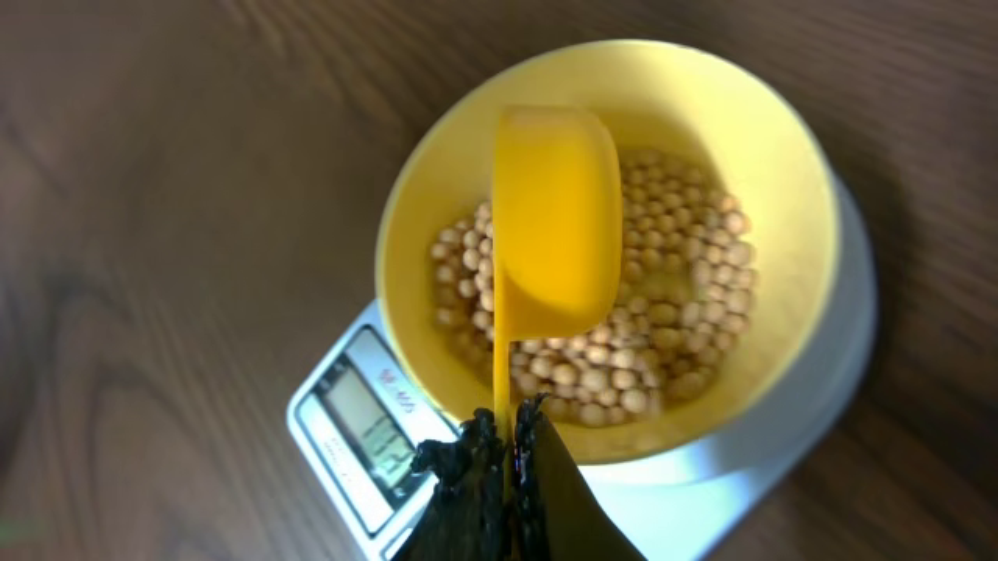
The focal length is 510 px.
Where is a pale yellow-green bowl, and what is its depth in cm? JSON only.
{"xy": [680, 103], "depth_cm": 15.3}
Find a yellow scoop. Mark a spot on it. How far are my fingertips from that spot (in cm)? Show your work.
Where the fingertips would meet: at (492, 463), depth ≈ 9.5 cm
Yellow scoop: at (555, 172), depth ≈ 11.7 cm
Ahead = object depth - fingertip depth = 11.7 - 9.5 = 2.2 cm
Right of the fingertips ≈ 1.4 cm
Down from the fingertips ≈ -5.9 cm
Straight-line distance = sqrt(ahead^2 + right^2 + down^2) = sqrt(2.2^2 + 1.4^2 + (-5.9)^2) = 6.5 cm
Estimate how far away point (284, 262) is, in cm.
27.8
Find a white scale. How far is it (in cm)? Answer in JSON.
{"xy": [677, 496], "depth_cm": 16.0}
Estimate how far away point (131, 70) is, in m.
0.397
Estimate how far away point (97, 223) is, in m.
0.348
